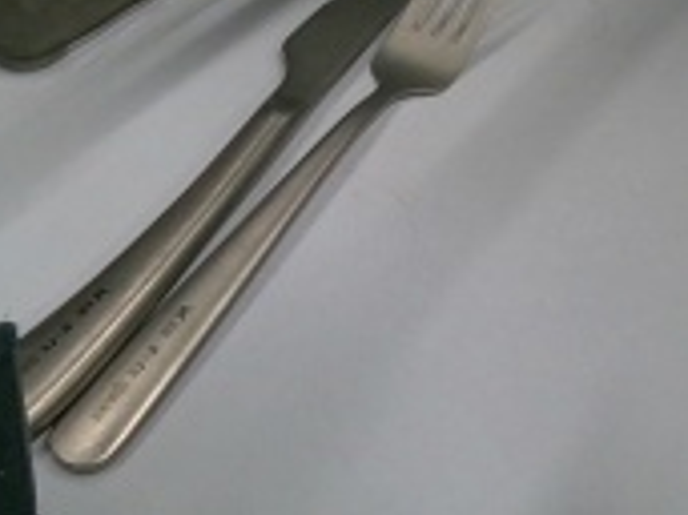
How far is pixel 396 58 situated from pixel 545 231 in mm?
72

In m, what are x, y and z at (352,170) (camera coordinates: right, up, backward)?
(0.002, 0.021, -0.215)

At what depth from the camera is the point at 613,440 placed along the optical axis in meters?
0.17

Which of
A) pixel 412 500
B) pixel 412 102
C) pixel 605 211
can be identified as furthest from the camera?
pixel 412 102

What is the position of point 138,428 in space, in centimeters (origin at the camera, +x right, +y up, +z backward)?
(-3.8, -3.2, -16.1)

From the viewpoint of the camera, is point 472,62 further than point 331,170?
Yes

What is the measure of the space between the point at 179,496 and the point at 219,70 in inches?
4.95

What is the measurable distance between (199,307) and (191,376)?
0.02m

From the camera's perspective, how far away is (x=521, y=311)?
18.8 cm

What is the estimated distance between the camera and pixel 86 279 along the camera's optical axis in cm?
18.4

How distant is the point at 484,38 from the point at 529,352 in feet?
0.38

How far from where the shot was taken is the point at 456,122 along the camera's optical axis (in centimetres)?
23.2

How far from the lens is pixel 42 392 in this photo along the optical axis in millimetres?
162

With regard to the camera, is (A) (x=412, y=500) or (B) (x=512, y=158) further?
(B) (x=512, y=158)

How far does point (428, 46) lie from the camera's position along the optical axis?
0.830ft

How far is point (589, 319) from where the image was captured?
18.9 centimetres

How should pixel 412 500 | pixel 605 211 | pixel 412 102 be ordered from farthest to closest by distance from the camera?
pixel 412 102, pixel 605 211, pixel 412 500

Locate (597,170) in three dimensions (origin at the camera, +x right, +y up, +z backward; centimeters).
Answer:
(6.5, 2.2, -22.3)

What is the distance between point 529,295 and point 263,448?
0.07 meters

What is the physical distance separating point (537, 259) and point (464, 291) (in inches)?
0.82

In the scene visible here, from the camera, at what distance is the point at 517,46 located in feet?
0.85

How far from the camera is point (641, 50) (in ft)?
0.87
